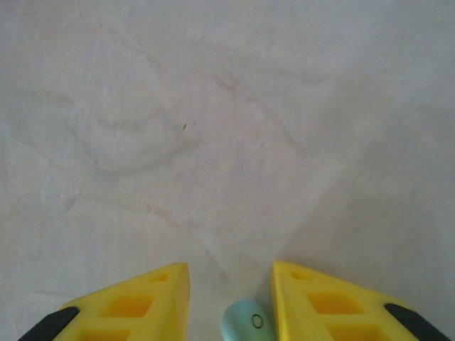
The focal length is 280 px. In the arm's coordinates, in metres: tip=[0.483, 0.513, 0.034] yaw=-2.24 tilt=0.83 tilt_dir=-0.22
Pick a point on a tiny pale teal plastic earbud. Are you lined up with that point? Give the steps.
Tiny pale teal plastic earbud: pixel (245, 322)
Spot straight below the gripper: (240, 274)
Offset right in the image ≈ 0.004 m
Offset up in the image ≈ -0.015 m
Image right, in the arm's axes = (cos(yaw), sin(yaw)) = (cos(-2.24), sin(-2.24)) = (-0.620, -0.784)
Image up, in the arm's axes = (-sin(yaw), cos(yaw)) = (0.784, -0.620)
Move = offset right × image right + offset up × image up = 0.004 × (-0.620, -0.784) + (-0.015) × (0.784, -0.620) = (-0.014, 0.006) m
Goal = tip + move = (0.483, 0.513) + (-0.014, 0.006) = (0.469, 0.519) m
Length of the move = √((-0.014)² + 0.006²) = 0.015 m
Lined up (within 0.02 m)? 0.015 < 0.02, so yes
